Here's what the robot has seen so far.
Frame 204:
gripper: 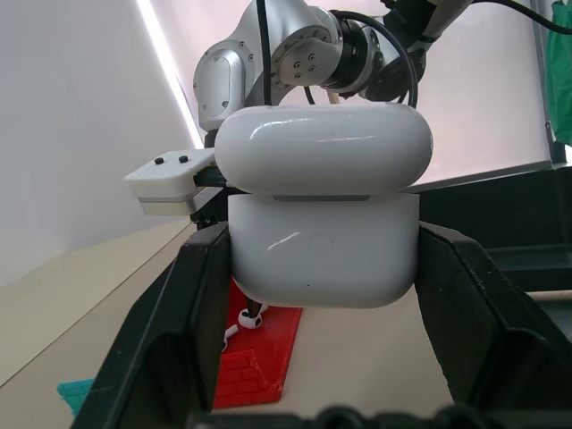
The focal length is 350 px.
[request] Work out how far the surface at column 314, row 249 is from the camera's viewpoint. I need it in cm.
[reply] 8.5 cm
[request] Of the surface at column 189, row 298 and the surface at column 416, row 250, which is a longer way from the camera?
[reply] The surface at column 416, row 250
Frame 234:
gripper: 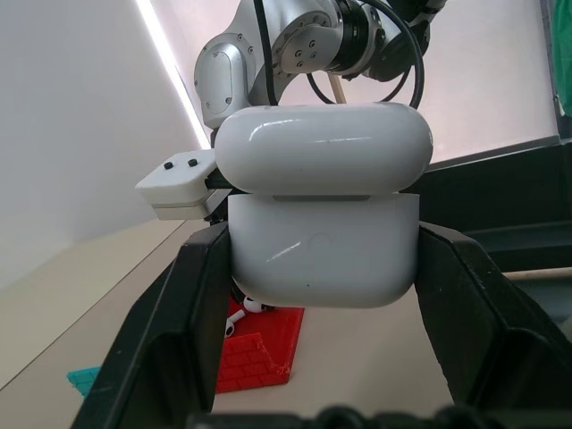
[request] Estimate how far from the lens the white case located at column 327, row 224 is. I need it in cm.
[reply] 8.5 cm
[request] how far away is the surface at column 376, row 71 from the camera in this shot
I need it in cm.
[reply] 32.3 cm
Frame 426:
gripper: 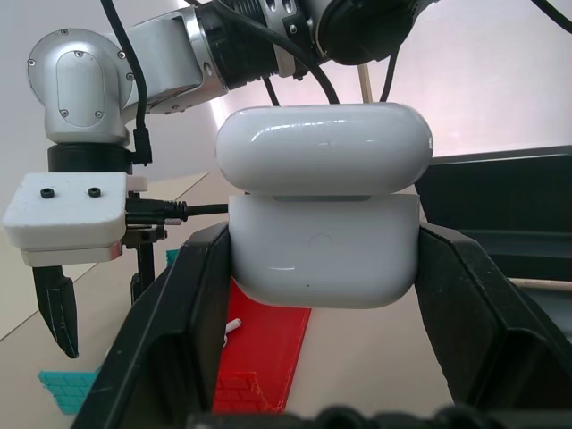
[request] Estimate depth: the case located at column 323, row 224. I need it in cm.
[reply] 8.6 cm
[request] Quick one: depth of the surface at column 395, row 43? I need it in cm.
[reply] 22.9 cm
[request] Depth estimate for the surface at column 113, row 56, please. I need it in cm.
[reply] 20.4 cm
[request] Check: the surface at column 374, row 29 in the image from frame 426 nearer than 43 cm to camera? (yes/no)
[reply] Yes
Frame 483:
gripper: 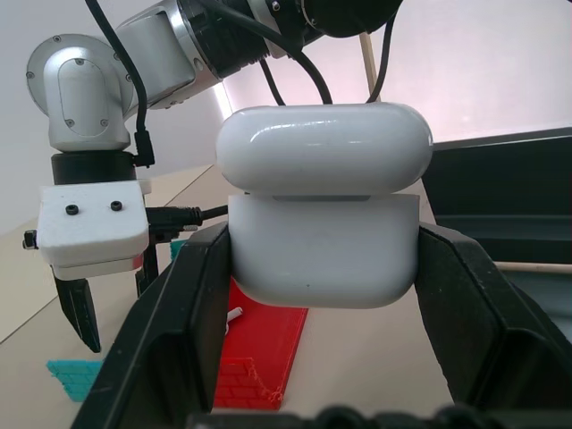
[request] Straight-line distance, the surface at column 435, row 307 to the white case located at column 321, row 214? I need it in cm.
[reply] 3.4 cm
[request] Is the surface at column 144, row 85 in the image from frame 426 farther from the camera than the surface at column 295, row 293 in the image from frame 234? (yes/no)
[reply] Yes
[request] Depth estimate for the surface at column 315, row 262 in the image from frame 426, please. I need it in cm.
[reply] 8.6 cm
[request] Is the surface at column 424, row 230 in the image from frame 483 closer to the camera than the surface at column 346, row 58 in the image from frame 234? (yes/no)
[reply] Yes
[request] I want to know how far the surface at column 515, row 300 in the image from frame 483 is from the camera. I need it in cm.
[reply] 6.2 cm
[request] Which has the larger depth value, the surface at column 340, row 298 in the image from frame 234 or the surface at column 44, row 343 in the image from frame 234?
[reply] The surface at column 44, row 343 in the image from frame 234
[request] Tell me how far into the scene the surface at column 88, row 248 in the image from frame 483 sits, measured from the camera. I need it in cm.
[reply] 15.6 cm
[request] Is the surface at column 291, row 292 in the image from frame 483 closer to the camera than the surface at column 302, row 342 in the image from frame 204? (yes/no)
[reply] Yes
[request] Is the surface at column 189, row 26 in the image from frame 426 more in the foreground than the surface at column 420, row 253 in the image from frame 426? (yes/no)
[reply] No
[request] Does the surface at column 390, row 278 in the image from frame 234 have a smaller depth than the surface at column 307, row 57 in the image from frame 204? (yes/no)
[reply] Yes
